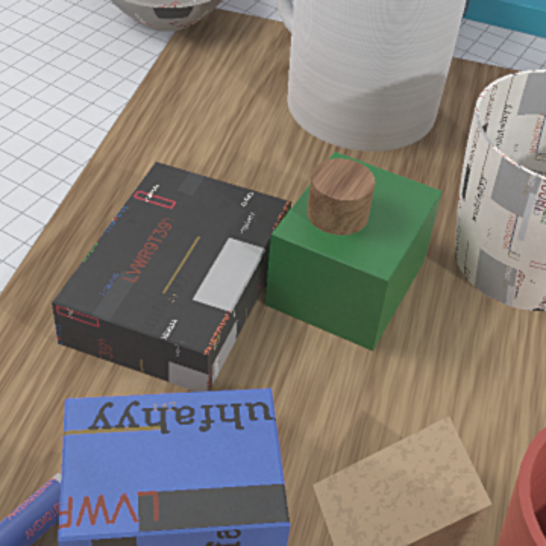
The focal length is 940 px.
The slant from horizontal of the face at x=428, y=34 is 90 deg.
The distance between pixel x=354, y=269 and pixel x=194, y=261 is 0.073 metres.
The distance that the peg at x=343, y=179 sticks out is 0.020 metres.
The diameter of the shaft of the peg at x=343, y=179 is 0.028 metres.
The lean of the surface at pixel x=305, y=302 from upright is 0 deg.
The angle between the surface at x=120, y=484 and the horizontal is 0 deg.
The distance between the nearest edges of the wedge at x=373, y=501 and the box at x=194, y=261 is 0.061 metres.
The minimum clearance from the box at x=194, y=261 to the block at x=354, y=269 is 0.004 metres.
